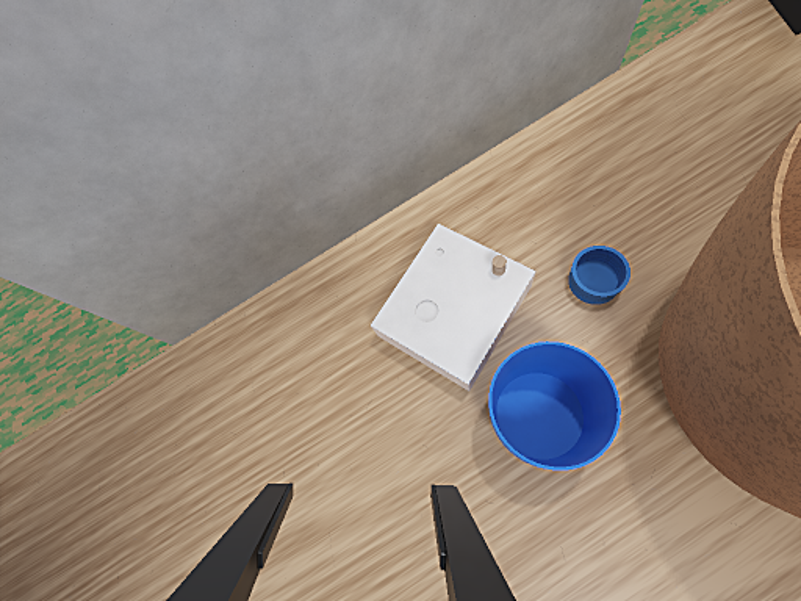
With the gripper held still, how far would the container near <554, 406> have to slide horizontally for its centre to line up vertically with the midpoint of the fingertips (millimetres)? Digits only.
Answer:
97
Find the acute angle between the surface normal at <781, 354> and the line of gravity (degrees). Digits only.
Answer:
88
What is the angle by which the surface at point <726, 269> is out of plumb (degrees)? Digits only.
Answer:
4
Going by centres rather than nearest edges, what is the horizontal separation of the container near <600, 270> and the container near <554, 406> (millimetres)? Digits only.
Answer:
126
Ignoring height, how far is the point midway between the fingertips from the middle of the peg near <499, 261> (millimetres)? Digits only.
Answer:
170
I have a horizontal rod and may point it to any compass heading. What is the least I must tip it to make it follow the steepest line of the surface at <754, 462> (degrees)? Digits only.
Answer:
83
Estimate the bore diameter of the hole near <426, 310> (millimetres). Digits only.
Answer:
19
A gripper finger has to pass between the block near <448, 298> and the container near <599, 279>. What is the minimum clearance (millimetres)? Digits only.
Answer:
30
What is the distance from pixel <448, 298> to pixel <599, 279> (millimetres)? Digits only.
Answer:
134
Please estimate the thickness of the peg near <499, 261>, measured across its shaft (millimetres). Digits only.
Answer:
11
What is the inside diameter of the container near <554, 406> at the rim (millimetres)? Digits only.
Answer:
78
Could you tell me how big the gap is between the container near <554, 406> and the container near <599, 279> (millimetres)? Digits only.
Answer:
65
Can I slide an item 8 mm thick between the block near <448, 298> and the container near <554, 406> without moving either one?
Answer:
Yes.
